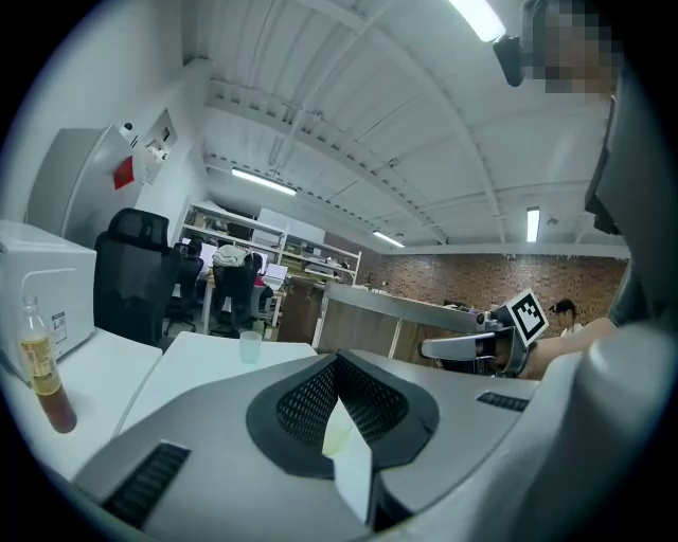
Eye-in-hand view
Question: Find the distance between the pale cup at (249,346) and the camera. Round it. Answer in a sentence.
Answer: Along the camera's viewing axis, the pale cup at (249,346) is 0.5 m out.

Question: Depth to pixel (300,245), please. Round it. Answer in a sentence.
Answer: In camera coordinates, pixel (300,245) has a depth of 3.6 m.

Question: Estimate the camera's range to pixel (386,248). Round it. Answer in a sentence.
Answer: The estimated depth of pixel (386,248) from the camera is 5.0 m.

